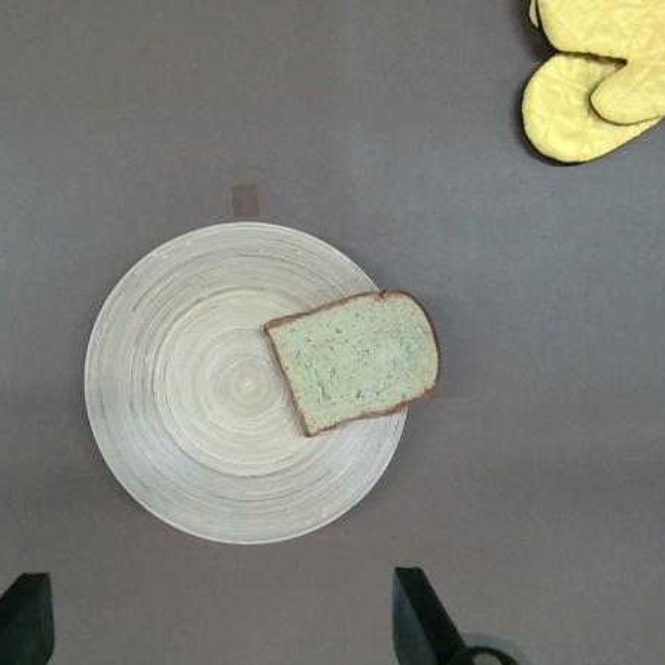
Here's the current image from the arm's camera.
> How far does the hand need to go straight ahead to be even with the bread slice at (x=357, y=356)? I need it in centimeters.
~35.7 cm
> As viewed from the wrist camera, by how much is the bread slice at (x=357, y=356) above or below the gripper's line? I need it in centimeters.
up 3.8 cm
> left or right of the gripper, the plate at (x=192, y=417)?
left
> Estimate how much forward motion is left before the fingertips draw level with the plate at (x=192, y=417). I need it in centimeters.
~40.1 cm
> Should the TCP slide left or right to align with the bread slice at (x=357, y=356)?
right
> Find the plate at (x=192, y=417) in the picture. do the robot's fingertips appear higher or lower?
lower
